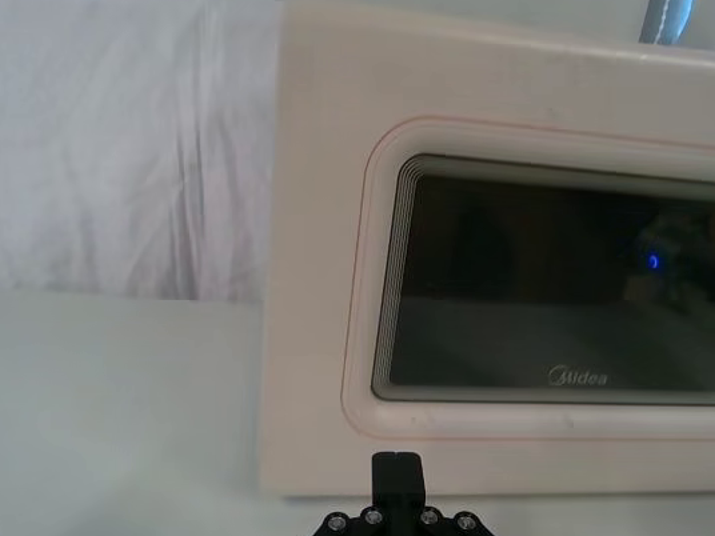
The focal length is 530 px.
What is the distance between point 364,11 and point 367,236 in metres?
0.091

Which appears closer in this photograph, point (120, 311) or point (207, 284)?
point (120, 311)

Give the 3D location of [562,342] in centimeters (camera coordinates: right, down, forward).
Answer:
(10.9, 3.9, 27.8)

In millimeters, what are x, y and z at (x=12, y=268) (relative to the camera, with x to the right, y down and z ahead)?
(-394, 1, 605)

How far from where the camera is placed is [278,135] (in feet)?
0.706

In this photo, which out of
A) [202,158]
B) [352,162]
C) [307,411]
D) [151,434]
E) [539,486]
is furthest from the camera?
[202,158]

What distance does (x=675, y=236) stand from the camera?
10.32 inches

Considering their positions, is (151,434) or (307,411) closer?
(307,411)

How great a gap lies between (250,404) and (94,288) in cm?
32.9

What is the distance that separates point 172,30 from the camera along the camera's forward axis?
21.30 inches

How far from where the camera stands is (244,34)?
21.49 inches

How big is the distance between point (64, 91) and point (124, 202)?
0.411 feet

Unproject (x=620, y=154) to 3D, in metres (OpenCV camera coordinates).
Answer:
(0.119, -0.051, 0.237)

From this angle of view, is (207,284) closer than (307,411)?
No

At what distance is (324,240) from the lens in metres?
0.234

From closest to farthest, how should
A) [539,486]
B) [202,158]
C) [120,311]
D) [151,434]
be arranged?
[539,486] → [151,434] → [120,311] → [202,158]

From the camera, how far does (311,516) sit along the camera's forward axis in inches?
11.39

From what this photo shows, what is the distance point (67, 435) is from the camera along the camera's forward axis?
341mm

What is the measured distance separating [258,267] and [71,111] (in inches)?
10.06

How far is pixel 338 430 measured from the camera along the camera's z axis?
271 millimetres

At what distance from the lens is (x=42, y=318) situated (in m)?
0.495

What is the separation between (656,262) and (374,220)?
15.0cm

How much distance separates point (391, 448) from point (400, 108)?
17.2cm
